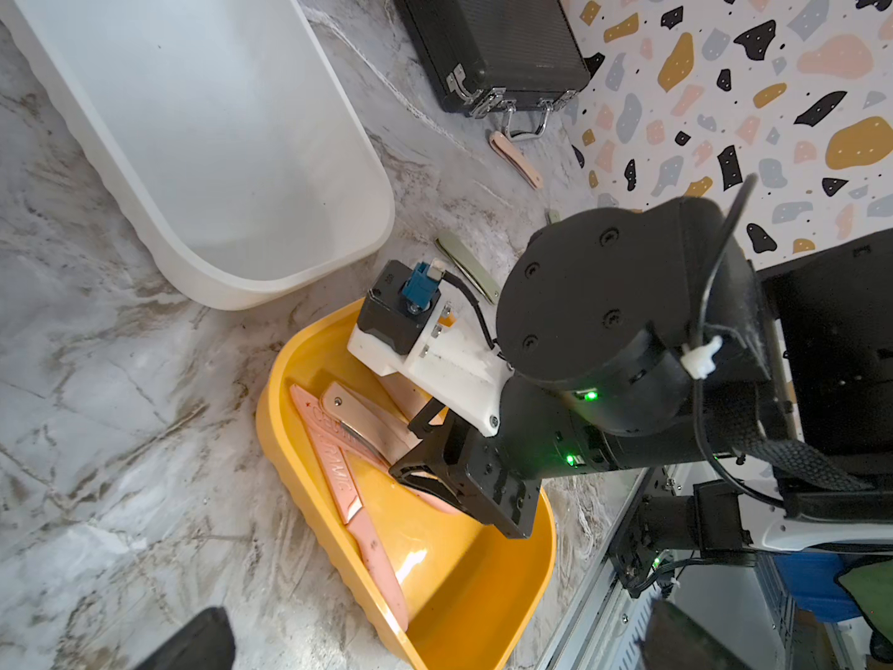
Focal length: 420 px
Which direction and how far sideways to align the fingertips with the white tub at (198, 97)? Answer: 16.5 centimetres left
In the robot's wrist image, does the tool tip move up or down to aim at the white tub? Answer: Up
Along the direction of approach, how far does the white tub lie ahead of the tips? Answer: Approx. 28.1 centimetres
